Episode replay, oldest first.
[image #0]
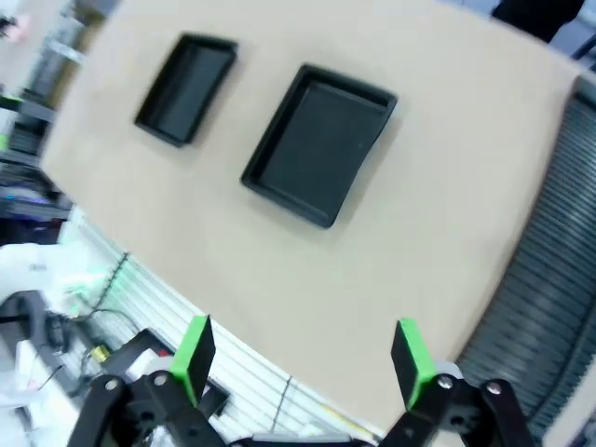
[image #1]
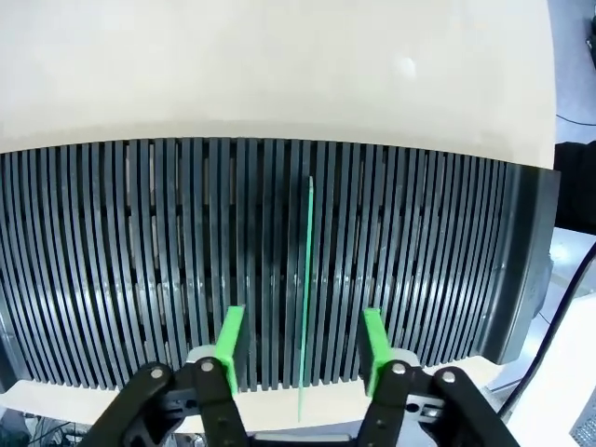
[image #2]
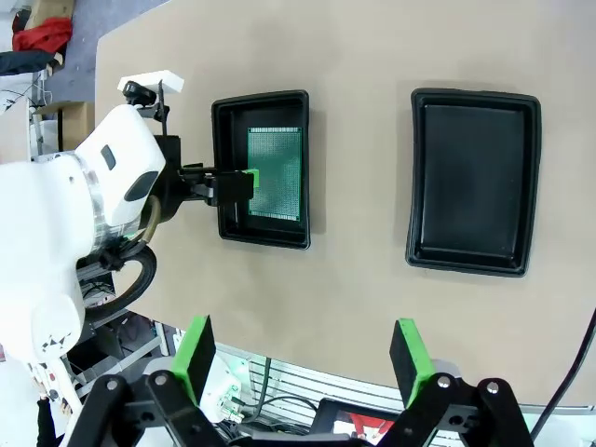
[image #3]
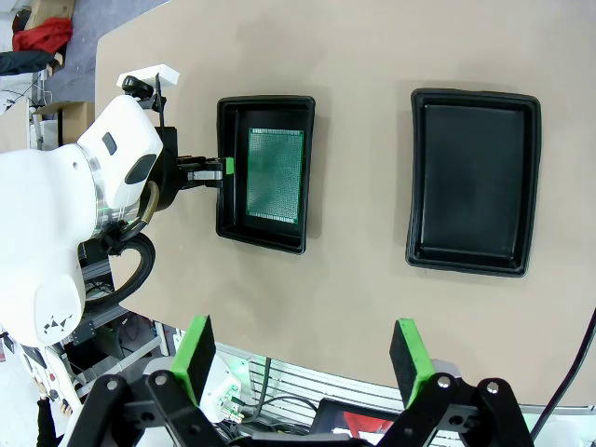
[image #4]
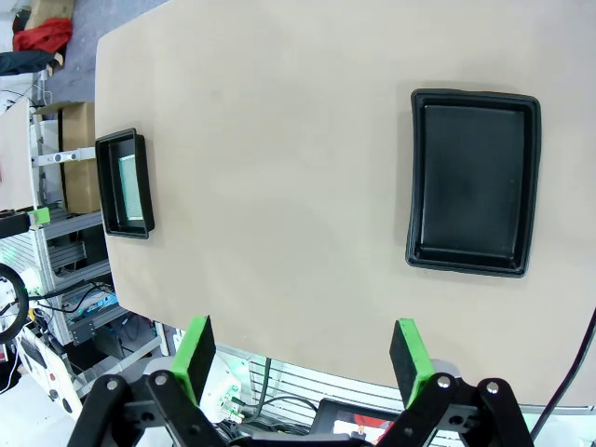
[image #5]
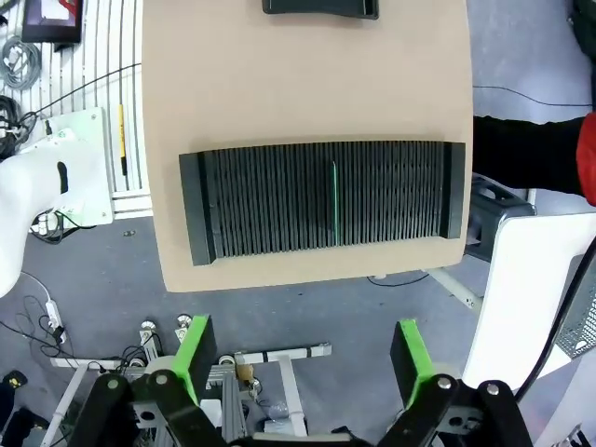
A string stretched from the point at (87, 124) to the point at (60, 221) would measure 213mm.
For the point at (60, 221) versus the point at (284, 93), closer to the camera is the point at (284, 93).
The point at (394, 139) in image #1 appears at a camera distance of 226mm.
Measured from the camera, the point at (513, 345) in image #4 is 346mm away.
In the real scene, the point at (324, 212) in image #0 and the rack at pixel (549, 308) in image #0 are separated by 310mm, point to point.
